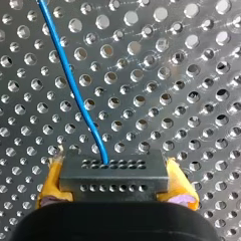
Query: dist pixel (129, 229) to the connector at (113, 174)? I need it in cm.
Result: 3.5 centimeters
Query: Please compare the connector at (113, 174) and pixel (70, 35) and say which is nearer to the camera.
Result: the connector at (113, 174)
Query: Ranking pixel (151, 58) and pixel (129, 229) by distance from the camera, which comes out farther?
Result: pixel (151, 58)
